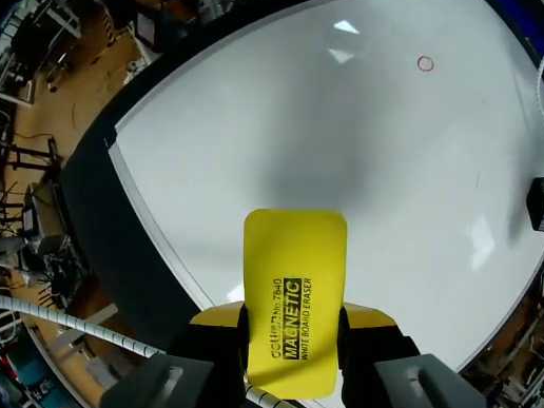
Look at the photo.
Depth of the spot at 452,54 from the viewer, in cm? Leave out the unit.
18.3
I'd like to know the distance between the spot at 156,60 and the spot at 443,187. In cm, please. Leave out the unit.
38.3
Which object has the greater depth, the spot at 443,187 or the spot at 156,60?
spot at 156,60
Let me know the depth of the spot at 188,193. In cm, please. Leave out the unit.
21.0
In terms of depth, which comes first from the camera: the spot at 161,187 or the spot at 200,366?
spot at 200,366
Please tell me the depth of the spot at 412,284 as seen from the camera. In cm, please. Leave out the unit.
19.2
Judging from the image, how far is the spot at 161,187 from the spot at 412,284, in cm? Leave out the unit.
28.5
